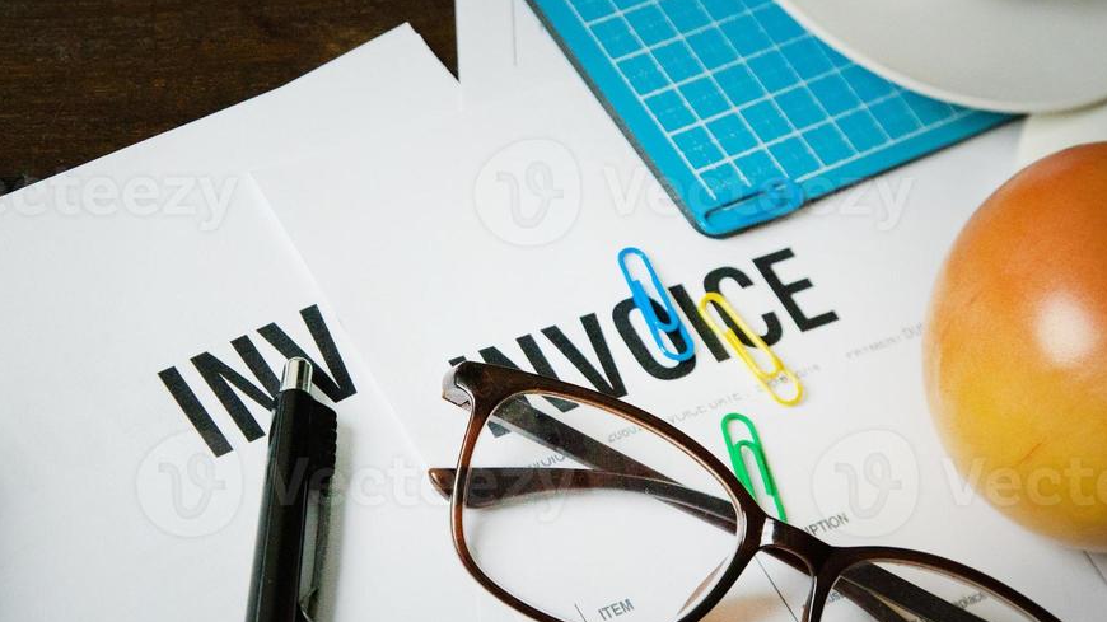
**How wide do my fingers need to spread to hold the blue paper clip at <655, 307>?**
roughly 0.3 inches

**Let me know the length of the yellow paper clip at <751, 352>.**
roughly 1.1 inches

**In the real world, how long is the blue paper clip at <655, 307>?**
roughly 1.0 inches

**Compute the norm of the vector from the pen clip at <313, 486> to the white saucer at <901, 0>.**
roughly 6.6 inches

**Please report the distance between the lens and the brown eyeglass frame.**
roughly 14.8 inches

